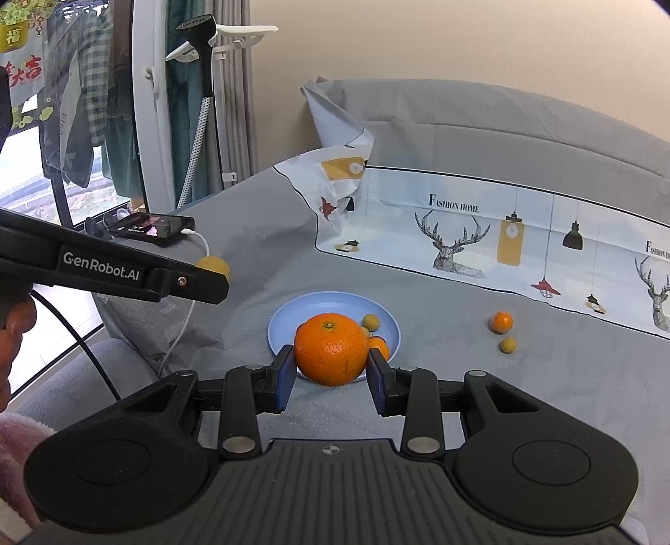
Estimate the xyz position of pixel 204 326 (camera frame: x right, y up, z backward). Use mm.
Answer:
(-186, -66, -427)

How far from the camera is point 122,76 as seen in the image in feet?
3.534

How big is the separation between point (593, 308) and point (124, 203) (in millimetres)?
2828

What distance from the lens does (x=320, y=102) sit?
75.7 centimetres

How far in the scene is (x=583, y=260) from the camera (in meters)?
0.567

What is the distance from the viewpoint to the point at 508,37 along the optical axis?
55.8cm

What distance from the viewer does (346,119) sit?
731mm

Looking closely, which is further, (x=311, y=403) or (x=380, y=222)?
(x=380, y=222)

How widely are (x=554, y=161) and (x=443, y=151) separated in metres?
0.280

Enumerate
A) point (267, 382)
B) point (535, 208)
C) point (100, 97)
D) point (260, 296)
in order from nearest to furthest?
point (267, 382) → point (260, 296) → point (535, 208) → point (100, 97)

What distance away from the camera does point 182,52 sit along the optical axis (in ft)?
2.238

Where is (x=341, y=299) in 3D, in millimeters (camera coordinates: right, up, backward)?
(14, -31, -534)

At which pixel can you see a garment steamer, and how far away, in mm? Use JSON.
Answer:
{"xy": [207, 66], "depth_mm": 684}

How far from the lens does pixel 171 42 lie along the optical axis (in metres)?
0.713

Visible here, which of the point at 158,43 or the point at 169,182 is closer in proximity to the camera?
the point at 158,43

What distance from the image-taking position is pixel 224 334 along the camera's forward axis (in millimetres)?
462

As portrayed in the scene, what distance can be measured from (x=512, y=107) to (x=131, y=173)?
2.176 metres

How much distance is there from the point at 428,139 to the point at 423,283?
35.9 cm
